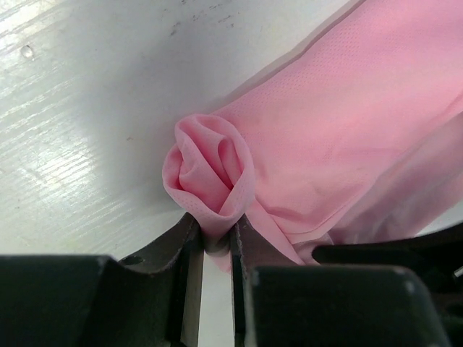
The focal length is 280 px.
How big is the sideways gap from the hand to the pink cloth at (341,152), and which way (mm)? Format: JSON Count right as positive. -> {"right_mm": 72}
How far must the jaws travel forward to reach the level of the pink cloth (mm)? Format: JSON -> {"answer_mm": 37}
